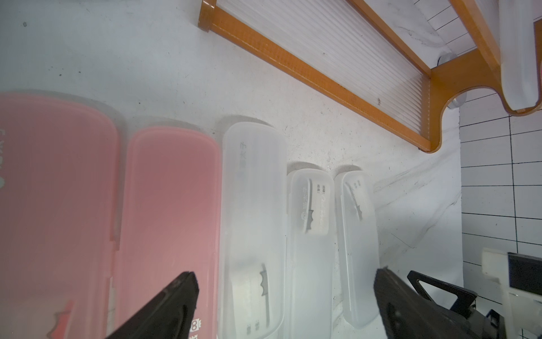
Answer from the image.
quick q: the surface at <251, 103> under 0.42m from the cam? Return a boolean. true
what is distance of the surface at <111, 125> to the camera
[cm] 14.9cm
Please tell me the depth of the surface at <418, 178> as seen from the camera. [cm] 43.3cm
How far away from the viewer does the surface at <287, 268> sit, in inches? 9.4in
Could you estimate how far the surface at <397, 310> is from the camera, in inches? 2.9in
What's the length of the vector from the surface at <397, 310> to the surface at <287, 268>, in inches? 7.1in
